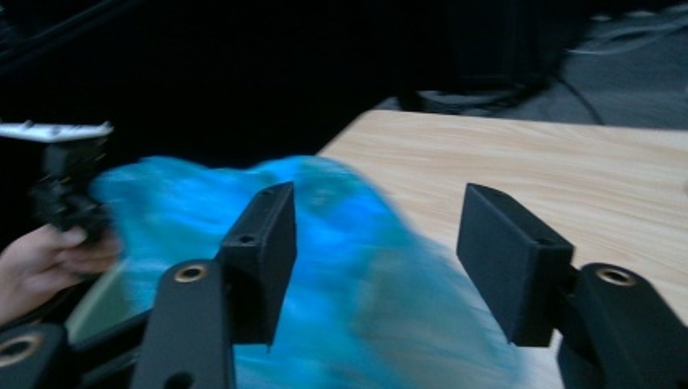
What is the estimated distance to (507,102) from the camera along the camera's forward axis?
160.5cm

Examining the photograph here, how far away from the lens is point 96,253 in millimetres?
350

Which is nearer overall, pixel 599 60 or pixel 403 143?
pixel 403 143

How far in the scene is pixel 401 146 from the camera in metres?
0.595

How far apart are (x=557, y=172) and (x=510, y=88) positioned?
1323 mm

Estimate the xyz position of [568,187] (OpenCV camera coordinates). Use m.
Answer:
(0.251, -0.008, 0.391)

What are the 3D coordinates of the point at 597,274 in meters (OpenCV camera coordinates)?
(0.048, 0.015, 0.066)

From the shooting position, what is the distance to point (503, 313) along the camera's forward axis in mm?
82

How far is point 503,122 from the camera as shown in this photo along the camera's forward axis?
529 millimetres

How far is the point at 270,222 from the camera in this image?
7.9 cm

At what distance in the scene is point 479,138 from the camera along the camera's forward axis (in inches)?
20.64

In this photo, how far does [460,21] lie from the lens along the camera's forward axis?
1439mm

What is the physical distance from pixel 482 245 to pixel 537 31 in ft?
5.439

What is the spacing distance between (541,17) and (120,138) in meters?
1.584

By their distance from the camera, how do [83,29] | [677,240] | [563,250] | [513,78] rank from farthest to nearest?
[513,78], [83,29], [677,240], [563,250]

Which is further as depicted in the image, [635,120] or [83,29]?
[635,120]

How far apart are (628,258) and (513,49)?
4.486 feet
